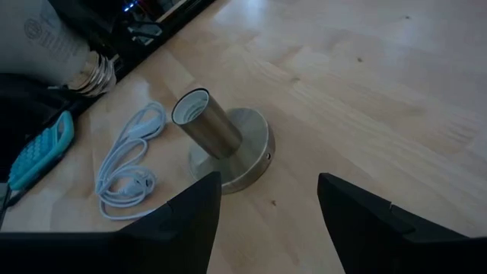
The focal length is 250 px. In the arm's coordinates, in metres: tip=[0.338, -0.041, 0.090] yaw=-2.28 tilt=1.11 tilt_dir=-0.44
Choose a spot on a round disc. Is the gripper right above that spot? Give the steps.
Round disc: at (240, 167)
Spot straight below the gripper: (324, 241)
Error right in the picture ≈ -0.060 m
Error up in the picture ≈ 0.070 m
Picture right, in the arm's axes = (cos(yaw), sin(yaw)) = (cos(-2.28), sin(-2.28)) = (-0.651, -0.759)
Picture up, in the arm's axes = (-sin(yaw), cos(yaw)) = (0.759, -0.651)
Move = error right × picture right + error up × picture up = -0.060 × (-0.651, -0.759) + 0.070 × (0.759, -0.651) = (0.092, 0.000) m
Target = tip + move = (0.338, -0.041) + (0.092, 0.000) = (0.430, -0.041) m
Distance to move = √(0.092² + 0.000²) = 0.092 m
Lined up (within 0.02 m)? 0.092 ≥ 0.02, so no
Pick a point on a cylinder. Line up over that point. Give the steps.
Cylinder: at (200, 117)
Spot straight below the gripper: (324, 241)
Error right in the picture ≈ -0.066 m
Error up in the picture ≈ 0.087 m
Picture right, in the arm's axes = (cos(yaw), sin(yaw)) = (cos(-2.28), sin(-2.28)) = (-0.651, -0.759)
Picture up, in the arm's axes = (-sin(yaw), cos(yaw)) = (0.759, -0.651)
Move = error right × picture right + error up × picture up = -0.066 × (-0.651, -0.759) + 0.087 × (0.759, -0.651) = (0.109, -0.007) m
Target = tip + move = (0.338, -0.041) + (0.109, -0.007) = (0.447, -0.048) m
Distance to move = √(0.109² + (-0.007)²) = 0.109 m
Lined up before the move (within 0.02 m)? 0.109 ≥ 0.02, so no
